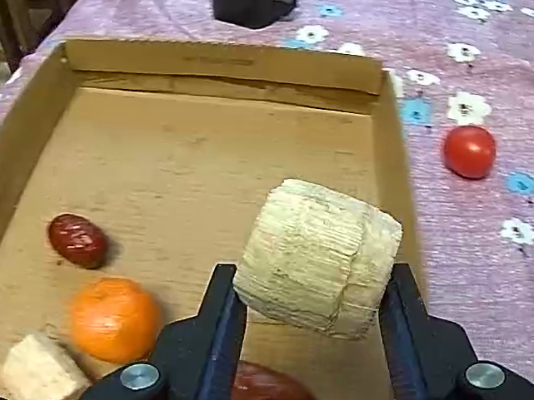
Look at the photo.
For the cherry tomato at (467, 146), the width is 3.0 cm.
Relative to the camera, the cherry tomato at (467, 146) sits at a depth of 27.7 cm.
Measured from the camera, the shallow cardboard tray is 28.3 cm away.
